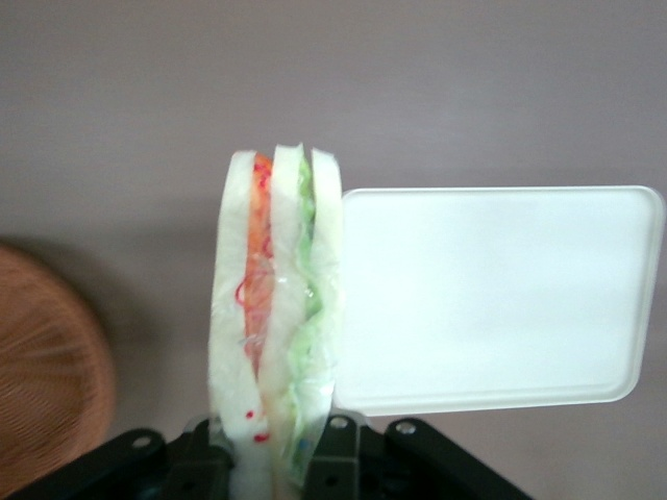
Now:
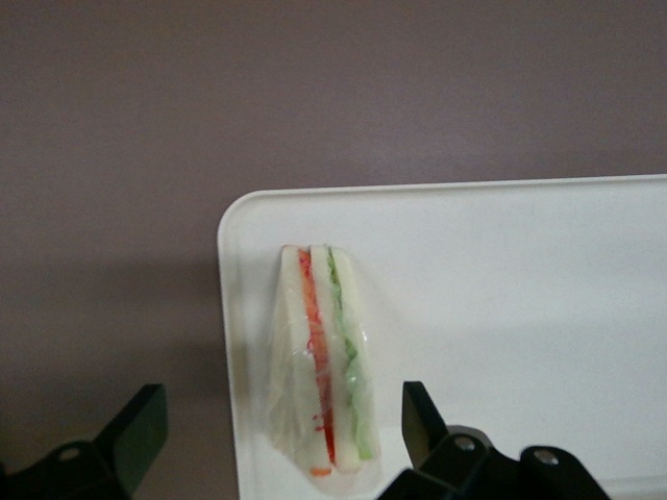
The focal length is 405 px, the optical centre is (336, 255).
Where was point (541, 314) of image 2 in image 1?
[538, 276]
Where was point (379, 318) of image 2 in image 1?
[431, 275]
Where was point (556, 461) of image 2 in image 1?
on the gripper
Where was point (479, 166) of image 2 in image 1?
[505, 174]
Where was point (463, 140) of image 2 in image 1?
[495, 156]
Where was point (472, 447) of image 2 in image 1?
on the gripper
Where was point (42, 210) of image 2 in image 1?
[206, 195]
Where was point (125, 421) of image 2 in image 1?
on the gripper
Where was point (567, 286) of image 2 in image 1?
[557, 258]
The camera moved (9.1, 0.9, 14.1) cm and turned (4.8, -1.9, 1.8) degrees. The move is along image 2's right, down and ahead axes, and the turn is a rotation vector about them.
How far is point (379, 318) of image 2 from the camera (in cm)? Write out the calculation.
Match in image 1: (431, 275)
Lens distortion: small
With the camera's turn undone = (431, 275) rotated by (-4.8, 1.9, -1.8) degrees = (447, 306)
Parallax in x = 447 - 379 = 68 px
Pixels from centre = 447 - 336 = 111 px
Depth = (focal length * move right - pixels from centre * move ahead) / parallax = (405 * 9.1 - 111 * 14.1) / 68 = (3685.5 - 1565.1) / 68 = 2120.4 / 68 = 31.2 cm
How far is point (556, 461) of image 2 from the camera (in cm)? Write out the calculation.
Match in image 1: it moves with the camera, so can't triangulate
Depth: about 9.6 cm
